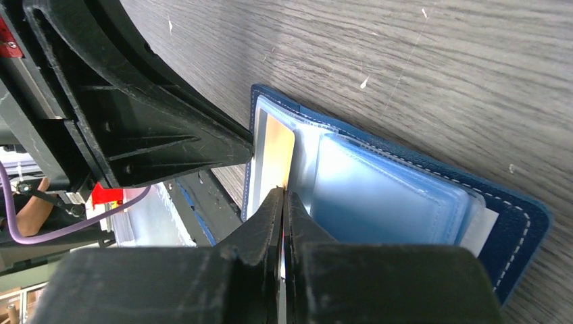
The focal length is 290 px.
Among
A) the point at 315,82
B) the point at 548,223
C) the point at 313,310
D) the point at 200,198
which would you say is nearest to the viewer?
the point at 313,310

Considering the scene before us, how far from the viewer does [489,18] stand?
8.3cm

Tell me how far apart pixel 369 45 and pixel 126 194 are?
0.78m

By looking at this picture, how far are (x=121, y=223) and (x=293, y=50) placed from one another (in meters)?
0.78

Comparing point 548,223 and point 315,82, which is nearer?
point 548,223

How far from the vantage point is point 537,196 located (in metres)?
0.08

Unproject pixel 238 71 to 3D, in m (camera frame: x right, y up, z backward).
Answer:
(-0.034, 0.064, -0.203)

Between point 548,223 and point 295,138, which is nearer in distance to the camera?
point 548,223

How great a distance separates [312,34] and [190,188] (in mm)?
235

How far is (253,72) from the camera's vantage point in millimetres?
188

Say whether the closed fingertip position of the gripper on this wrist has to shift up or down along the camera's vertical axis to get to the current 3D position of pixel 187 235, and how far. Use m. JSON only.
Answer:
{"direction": "down", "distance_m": 0.070}

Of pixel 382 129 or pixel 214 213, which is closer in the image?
pixel 382 129

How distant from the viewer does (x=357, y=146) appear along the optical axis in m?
0.12

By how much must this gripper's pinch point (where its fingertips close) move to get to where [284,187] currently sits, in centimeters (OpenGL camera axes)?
(0.1, 0.4, -0.9)

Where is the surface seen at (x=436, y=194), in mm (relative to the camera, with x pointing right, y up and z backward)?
(49, -10, -96)

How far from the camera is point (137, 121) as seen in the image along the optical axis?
15.2 centimetres

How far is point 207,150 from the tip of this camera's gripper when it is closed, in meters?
0.06

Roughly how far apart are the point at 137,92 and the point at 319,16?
0.09m

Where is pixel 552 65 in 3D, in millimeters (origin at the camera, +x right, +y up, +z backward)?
(67, 25, -74)

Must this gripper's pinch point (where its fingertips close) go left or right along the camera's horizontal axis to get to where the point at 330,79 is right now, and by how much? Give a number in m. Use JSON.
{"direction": "right", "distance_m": 0.023}

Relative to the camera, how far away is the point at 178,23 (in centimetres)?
28.9

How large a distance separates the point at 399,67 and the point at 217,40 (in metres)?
0.16

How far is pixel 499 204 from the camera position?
0.09m

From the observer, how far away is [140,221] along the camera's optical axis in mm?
610

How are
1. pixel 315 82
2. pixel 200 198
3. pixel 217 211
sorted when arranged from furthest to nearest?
pixel 200 198 → pixel 217 211 → pixel 315 82

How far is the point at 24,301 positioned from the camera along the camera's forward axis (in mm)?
3259

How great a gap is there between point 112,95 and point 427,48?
0.14m
